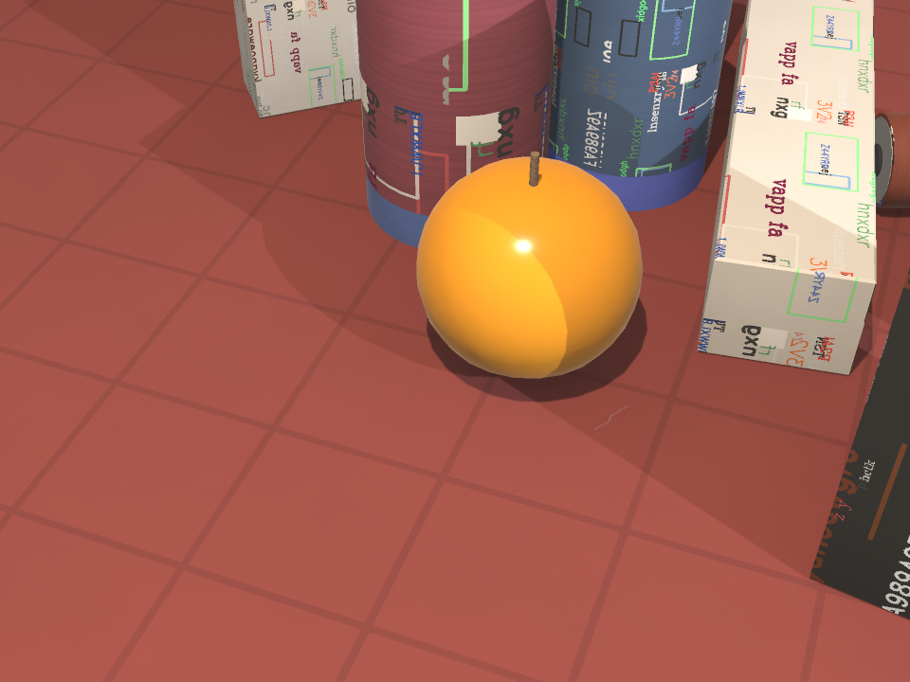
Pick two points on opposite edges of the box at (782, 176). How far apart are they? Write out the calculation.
Actual span ≈ 4.7 cm
Edge pixels: (722, 168), (875, 189)
Apparent span = √((875 − 722)² + (189 − 168)²) = 154 px
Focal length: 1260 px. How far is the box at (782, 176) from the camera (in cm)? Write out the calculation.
Depth = focal length × actual span ÷ apparent span = 1260 × 4.7 ÷ 154 = 38.5 cm
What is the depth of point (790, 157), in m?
0.404
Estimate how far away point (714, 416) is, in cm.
37.4
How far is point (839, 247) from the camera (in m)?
0.371
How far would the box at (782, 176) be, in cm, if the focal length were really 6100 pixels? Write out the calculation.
Depth = focal length × actual span ÷ apparent span = 6100 × 4.7 ÷ 154 = 186.2 cm
